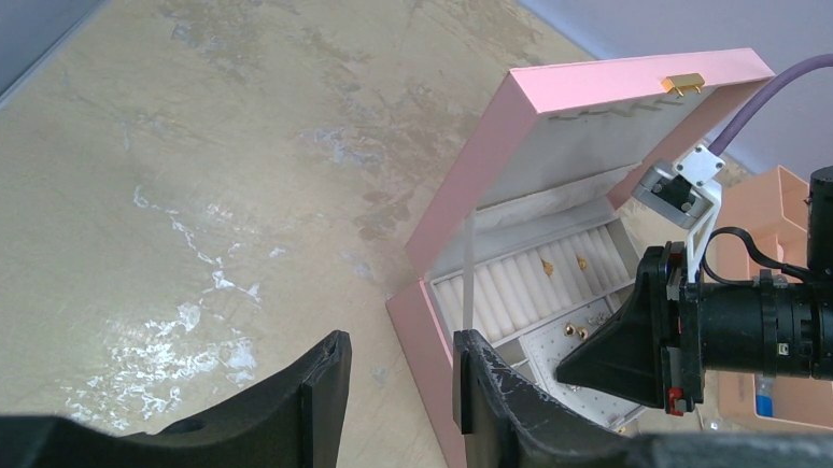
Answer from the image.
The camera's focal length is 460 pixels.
Is the lid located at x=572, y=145 closest to the right or left edge of the photo?

right

If the camera were level and pointing due north, would the lid be toward the east or west?

east

